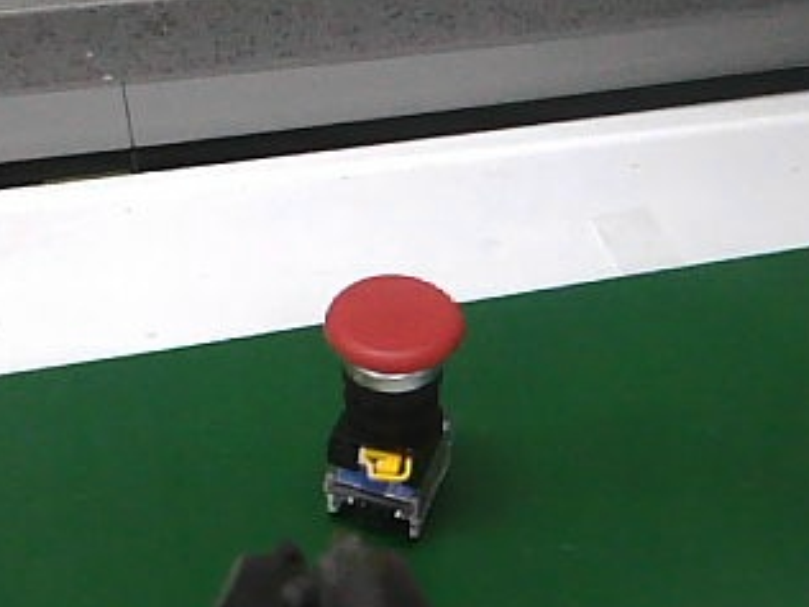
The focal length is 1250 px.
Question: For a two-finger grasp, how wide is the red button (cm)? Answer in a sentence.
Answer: I'd put it at 3.7 centimeters.

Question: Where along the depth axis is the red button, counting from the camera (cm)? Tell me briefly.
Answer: Close to 33.7 centimeters.

